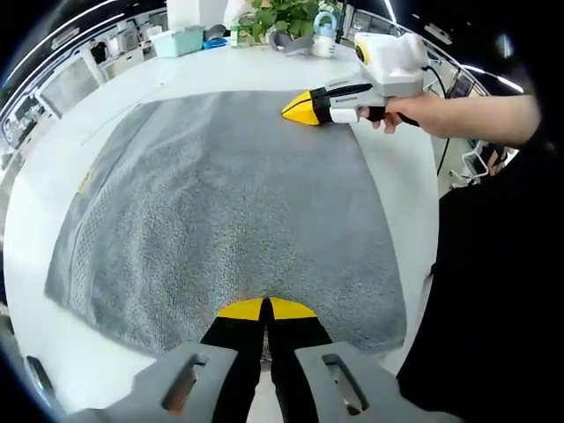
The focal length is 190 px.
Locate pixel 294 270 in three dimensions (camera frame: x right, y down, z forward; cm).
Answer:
(1.6, 4.0, 12.9)

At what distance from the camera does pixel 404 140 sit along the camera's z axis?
0.248 metres

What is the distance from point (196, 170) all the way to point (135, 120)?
207mm

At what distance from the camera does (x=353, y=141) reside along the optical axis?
0.692 ft

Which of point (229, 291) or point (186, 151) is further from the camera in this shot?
point (186, 151)

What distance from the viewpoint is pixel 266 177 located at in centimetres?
16.7

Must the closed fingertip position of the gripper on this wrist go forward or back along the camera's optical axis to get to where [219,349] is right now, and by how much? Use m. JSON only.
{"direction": "back", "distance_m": 0.067}

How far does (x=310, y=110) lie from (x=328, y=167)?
3.06 inches

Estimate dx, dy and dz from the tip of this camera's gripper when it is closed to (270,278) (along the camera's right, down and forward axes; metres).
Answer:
(0.001, -0.006, 0.001)

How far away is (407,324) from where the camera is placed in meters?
0.114

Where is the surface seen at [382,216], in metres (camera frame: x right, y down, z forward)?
(0.107, 0.002, 0.159)

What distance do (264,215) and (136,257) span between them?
0.373ft

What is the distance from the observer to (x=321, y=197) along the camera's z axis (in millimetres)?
162

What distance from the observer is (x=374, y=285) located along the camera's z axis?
0.411ft

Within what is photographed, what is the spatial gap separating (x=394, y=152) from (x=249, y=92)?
0.244m

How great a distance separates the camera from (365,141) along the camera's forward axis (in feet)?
0.730

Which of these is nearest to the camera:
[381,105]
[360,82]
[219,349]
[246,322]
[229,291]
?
[219,349]

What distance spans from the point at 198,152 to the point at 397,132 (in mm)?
323

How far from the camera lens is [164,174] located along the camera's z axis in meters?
0.161

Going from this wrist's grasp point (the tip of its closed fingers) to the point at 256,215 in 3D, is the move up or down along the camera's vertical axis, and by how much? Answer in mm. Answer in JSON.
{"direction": "up", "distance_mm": 50}

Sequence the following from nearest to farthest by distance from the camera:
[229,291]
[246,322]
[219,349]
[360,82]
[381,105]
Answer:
[219,349] < [246,322] < [229,291] < [381,105] < [360,82]

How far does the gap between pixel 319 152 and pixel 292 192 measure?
0.215 feet

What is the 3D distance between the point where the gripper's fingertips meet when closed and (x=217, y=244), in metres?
0.048

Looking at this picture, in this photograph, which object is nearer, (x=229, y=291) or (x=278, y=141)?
(x=229, y=291)

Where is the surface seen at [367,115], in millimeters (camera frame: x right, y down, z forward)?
(109, -115, 174)

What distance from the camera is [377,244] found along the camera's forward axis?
0.471ft

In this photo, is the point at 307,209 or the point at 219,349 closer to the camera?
the point at 219,349
